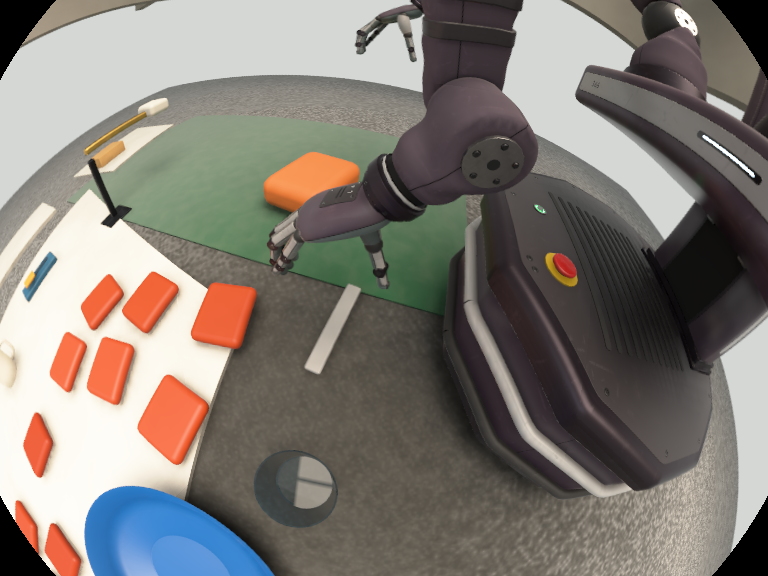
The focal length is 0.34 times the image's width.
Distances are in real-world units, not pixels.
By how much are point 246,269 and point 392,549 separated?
55.2 cm

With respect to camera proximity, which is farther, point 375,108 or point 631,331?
point 375,108

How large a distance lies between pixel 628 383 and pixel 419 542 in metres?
0.339

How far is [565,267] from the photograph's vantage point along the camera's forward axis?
23.1cm

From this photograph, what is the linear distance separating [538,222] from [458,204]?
0.479m

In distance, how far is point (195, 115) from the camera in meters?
1.060

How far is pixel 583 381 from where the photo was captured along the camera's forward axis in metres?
0.164

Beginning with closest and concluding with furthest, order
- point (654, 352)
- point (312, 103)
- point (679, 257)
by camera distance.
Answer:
1. point (654, 352)
2. point (679, 257)
3. point (312, 103)

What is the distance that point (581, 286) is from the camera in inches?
9.22

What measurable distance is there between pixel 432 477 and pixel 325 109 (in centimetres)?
156.5

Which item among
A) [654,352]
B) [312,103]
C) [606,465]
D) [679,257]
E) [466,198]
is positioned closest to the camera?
[606,465]

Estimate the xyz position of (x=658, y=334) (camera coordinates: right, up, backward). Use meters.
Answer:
(0.378, -0.064, -0.216)

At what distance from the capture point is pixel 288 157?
76.8 cm

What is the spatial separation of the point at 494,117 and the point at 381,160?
0.333 feet

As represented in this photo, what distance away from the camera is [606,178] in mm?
1835

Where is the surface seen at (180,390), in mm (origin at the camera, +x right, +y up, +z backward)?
(-301, -152, -287)

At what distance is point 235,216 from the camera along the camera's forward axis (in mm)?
560

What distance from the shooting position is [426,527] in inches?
10.39

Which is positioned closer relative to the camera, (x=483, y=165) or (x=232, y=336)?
(x=483, y=165)

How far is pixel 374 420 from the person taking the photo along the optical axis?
35.9 centimetres

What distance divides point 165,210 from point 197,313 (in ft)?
1.351

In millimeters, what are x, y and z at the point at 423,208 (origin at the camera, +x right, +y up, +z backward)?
(34, 68, -218)

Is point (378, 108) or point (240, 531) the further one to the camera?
point (378, 108)
